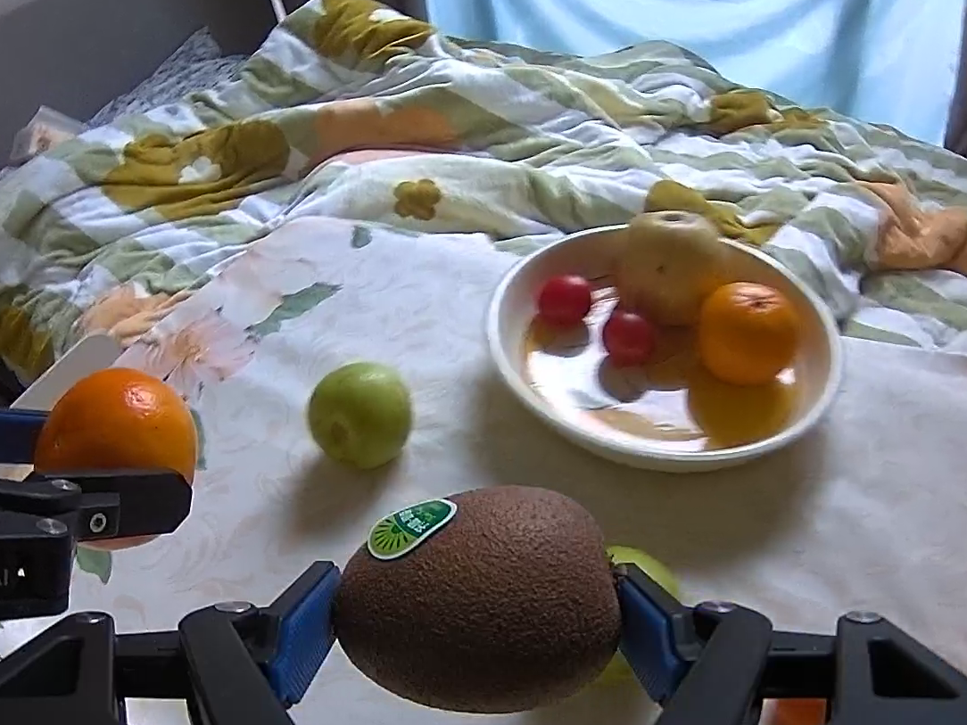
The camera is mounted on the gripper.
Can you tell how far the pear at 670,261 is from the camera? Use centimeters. 34.4 centimeters
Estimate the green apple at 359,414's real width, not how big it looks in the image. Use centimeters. 5.2 centimeters
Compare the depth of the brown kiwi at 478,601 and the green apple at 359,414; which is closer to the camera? the brown kiwi
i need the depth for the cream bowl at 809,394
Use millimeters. 317 millimeters
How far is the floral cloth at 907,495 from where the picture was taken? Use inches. 11.2 inches
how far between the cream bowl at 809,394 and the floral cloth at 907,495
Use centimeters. 7.6 centimeters
